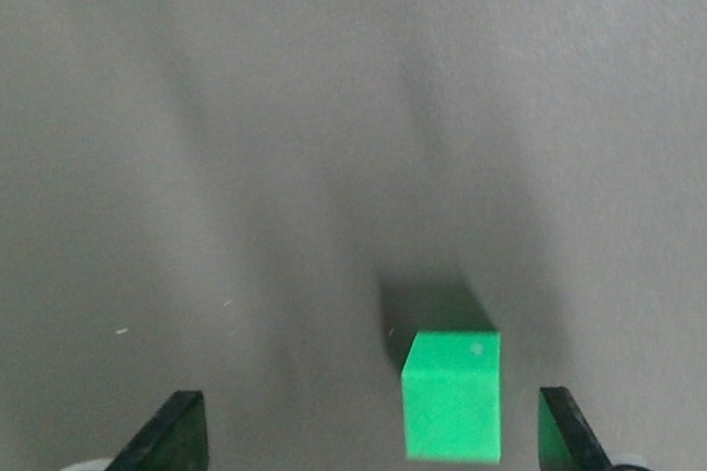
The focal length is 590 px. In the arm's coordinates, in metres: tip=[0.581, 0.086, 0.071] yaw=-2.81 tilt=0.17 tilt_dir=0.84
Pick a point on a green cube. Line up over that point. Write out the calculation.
Green cube: at (452, 373)
Spot straight below the gripper: (408, 341)
Offset right in the picture ≈ 0.018 m
Offset up in the picture ≈ -0.004 m
Picture right, in the arm's axes = (cos(yaw), sin(yaw)) = (cos(-2.81), sin(-2.81)) = (-0.946, -0.326)
Picture up, in the arm's axes = (-sin(yaw), cos(yaw)) = (0.326, -0.946)
Move = offset right · picture right + offset up · picture up = 0.018 · (-0.946, -0.326) + (-0.004) · (0.326, -0.946) = (-0.018, -0.002) m
Target = tip + move = (0.581, 0.086) + (-0.018, -0.002) = (0.563, 0.084) m
Distance to move = √((-0.018)² + (-0.002)²) = 0.018 m
Already lined up (within 0.02 m)? 0.018 < 0.02, so yes
